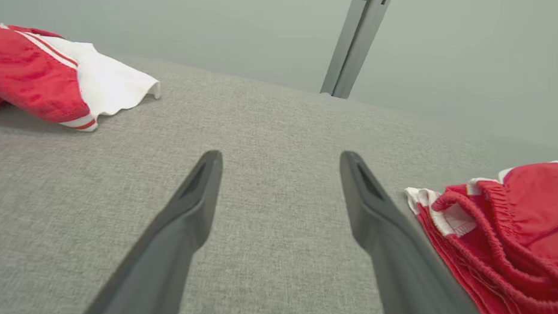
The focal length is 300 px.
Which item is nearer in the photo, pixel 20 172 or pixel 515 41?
pixel 20 172

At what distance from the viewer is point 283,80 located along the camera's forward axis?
703mm

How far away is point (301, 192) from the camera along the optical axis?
0.236m

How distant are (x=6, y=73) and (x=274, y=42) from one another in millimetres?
524

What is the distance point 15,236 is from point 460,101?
2.903ft

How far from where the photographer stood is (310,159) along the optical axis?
27.3 cm

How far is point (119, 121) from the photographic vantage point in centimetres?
25.3

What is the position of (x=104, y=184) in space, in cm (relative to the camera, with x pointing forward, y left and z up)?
(19.9, 12.1, -1.9)

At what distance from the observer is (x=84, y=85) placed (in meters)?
0.243

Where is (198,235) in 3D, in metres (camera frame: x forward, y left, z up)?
(0.081, 0.022, -0.022)

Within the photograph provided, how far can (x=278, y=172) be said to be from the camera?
248mm

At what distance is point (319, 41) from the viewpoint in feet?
2.127

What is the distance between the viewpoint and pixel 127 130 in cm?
24.6

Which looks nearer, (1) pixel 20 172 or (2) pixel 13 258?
(2) pixel 13 258

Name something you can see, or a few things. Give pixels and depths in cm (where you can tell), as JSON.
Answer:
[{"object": "garment", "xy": [531, 250]}, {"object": "vertical post", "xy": [370, 17], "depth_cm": 62.1}]

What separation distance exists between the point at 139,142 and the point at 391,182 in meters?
0.225

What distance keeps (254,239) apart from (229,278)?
31mm

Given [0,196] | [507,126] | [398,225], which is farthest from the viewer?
[507,126]
